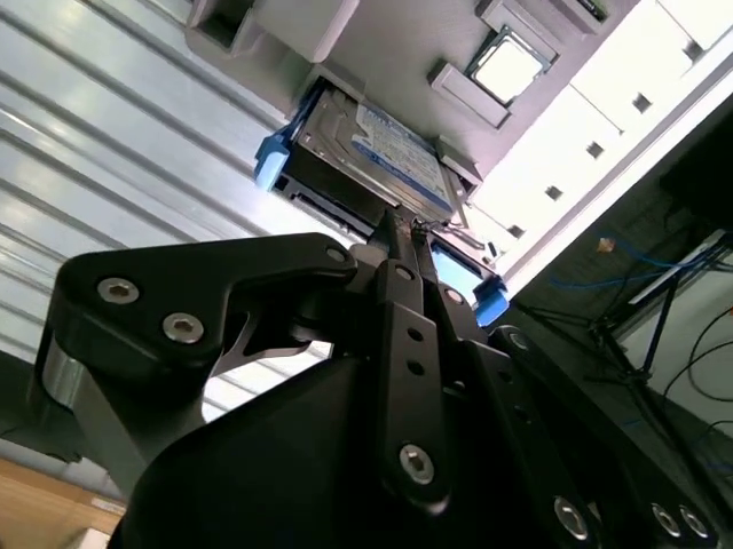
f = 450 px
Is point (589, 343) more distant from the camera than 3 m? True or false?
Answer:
False
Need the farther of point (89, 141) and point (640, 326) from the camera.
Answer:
Point (640, 326)
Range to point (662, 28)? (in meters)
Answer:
0.277 m
